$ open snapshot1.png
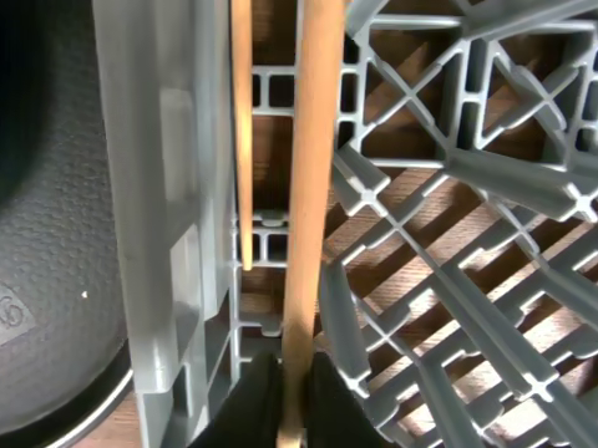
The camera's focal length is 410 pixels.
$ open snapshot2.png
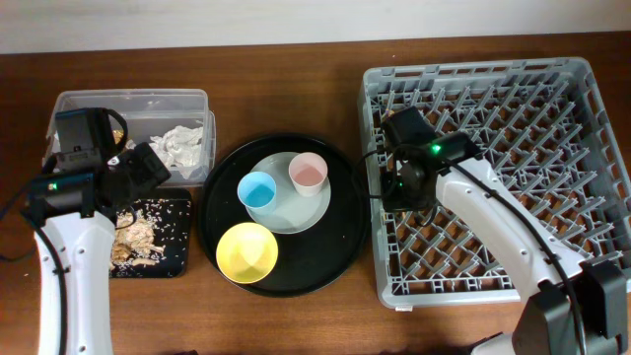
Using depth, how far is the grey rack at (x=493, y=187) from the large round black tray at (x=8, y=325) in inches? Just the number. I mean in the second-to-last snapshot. 9.7
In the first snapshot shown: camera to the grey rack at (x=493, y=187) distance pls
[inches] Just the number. 6.1
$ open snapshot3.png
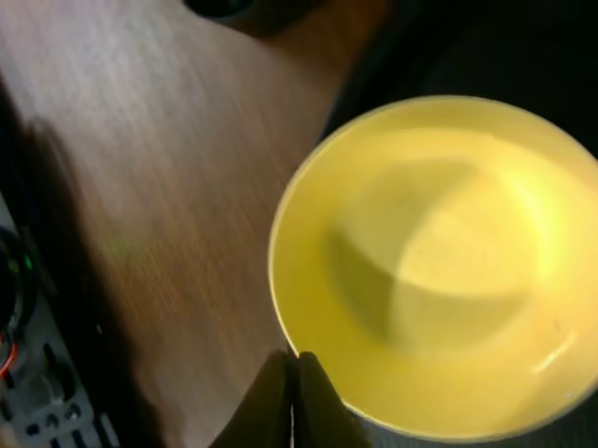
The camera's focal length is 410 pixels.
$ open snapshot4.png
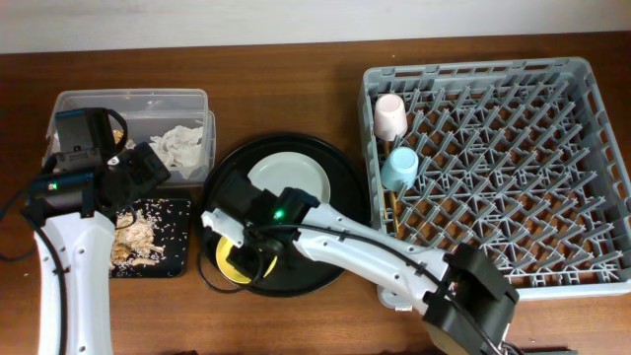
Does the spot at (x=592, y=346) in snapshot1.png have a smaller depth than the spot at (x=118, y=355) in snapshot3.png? Yes.
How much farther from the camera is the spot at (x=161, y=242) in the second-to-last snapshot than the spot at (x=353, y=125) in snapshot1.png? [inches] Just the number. 2.5
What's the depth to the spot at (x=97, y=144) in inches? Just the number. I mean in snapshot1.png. 7.3
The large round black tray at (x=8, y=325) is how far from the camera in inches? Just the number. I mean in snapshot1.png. 8.3
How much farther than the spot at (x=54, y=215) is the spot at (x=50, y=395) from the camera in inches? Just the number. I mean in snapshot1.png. 1.2
